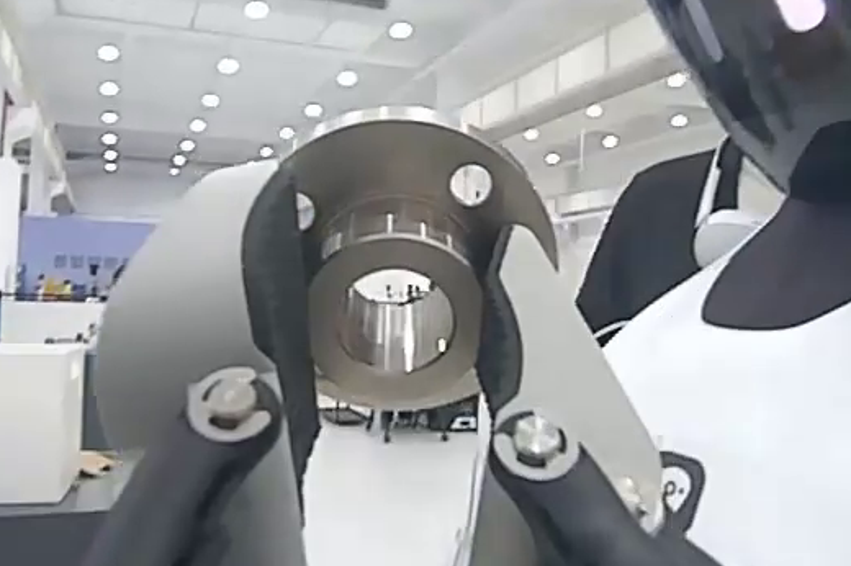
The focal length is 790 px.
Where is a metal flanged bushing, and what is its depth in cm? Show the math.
Location: (406, 200)
Edges: (409, 108), (446, 402)
Size in the image = √((446 - 409)² + (402 - 108)²) = 296 px
Actual size ≈ 5.2 cm
Depth = focal length · actual size / size in the image = 790 · 5.2 / 296 = 13.9 cm
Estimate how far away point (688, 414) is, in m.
0.318
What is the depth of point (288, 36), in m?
7.884
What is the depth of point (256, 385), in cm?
9.4
